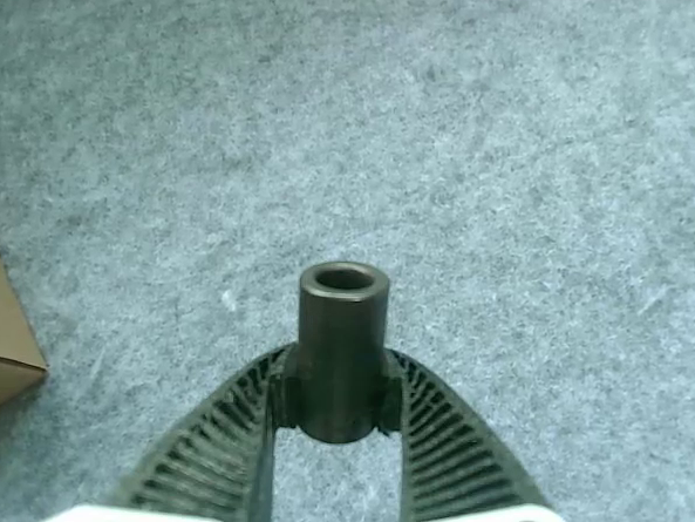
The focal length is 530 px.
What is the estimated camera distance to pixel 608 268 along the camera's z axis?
0.634 feet

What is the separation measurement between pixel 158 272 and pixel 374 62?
0.13m

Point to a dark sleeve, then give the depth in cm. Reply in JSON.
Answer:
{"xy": [340, 340], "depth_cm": 10.1}

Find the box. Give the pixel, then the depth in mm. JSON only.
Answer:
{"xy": [5, 340], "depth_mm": 191}

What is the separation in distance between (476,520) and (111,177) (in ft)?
0.69

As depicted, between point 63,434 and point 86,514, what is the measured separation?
142 millimetres

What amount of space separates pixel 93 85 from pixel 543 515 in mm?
256

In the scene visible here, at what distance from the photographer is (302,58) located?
0.794 ft

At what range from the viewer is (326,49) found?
0.795 ft

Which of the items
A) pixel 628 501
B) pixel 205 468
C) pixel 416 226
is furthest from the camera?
pixel 416 226

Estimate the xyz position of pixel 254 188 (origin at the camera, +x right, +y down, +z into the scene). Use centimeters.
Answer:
(-3.8, -3.0, 22.1)

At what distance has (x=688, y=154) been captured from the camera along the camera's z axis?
205 millimetres

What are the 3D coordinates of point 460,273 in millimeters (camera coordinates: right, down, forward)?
(43, 5, 199)

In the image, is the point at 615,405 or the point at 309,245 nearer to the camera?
the point at 615,405

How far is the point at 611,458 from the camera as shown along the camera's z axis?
172 mm

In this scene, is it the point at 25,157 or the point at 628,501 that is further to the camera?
the point at 25,157

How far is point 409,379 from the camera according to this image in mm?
112

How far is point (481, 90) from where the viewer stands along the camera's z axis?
0.741 ft

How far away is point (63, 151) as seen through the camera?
0.782 feet
